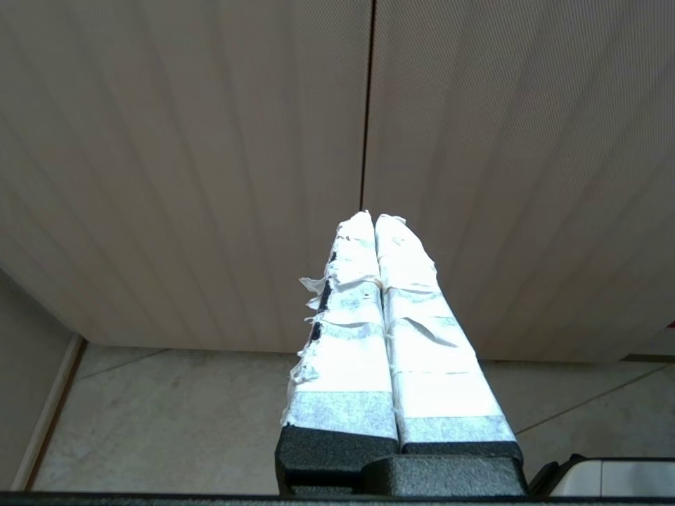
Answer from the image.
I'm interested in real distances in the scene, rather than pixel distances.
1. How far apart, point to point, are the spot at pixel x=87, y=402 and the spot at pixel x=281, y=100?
As the crow flies, the spot at pixel x=87, y=402 to the spot at pixel x=281, y=100 is 654 mm.
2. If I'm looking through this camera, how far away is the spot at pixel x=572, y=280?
The camera sees the spot at pixel x=572, y=280 at a depth of 517 mm.
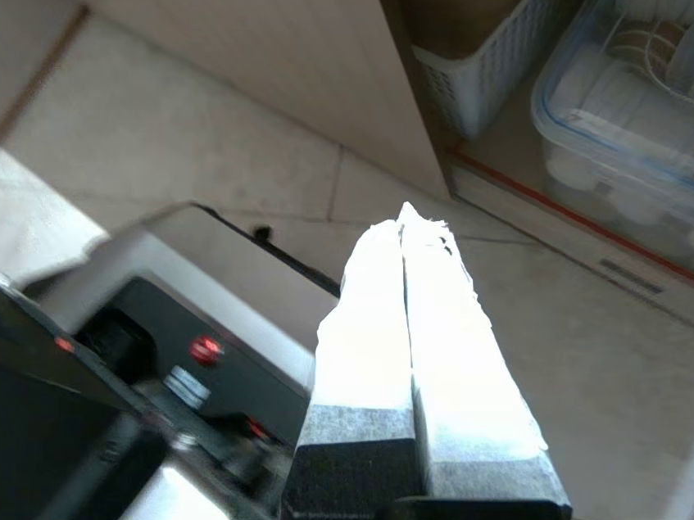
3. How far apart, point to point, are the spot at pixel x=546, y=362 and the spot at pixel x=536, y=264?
As the crow flies, the spot at pixel x=546, y=362 to the spot at pixel x=536, y=264 is 132 mm.
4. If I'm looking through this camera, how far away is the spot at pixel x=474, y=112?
The camera sees the spot at pixel x=474, y=112 at a depth of 614 mm.
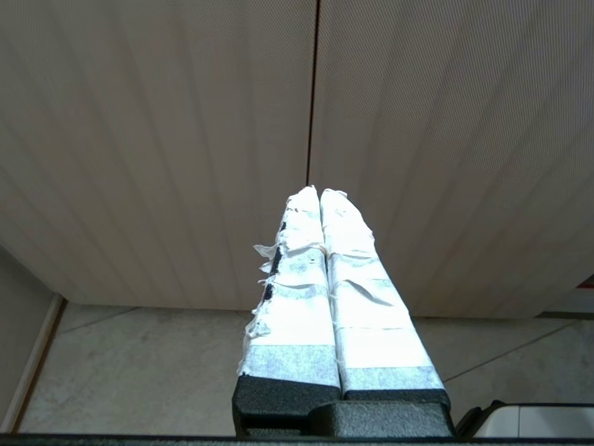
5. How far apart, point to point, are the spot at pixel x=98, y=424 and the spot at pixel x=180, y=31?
As the crow flies, the spot at pixel x=98, y=424 to the spot at pixel x=180, y=31 is 657 mm.
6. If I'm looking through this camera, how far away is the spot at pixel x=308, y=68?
The camera sees the spot at pixel x=308, y=68 at a depth of 308 mm.
